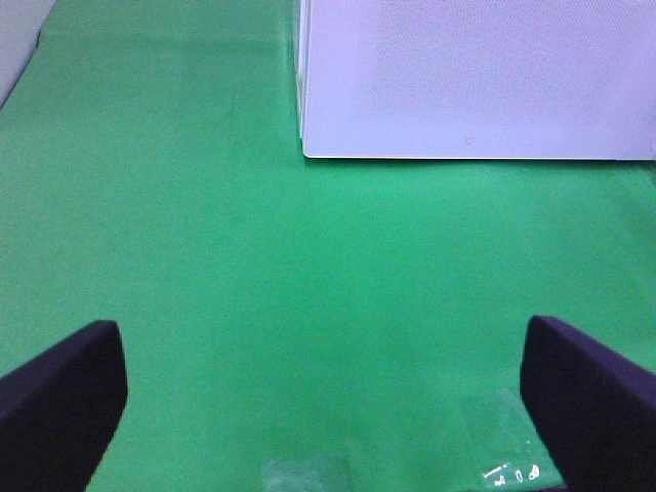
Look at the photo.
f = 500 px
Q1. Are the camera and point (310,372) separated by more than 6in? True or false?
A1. True.

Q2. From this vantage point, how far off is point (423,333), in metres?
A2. About 0.402m.

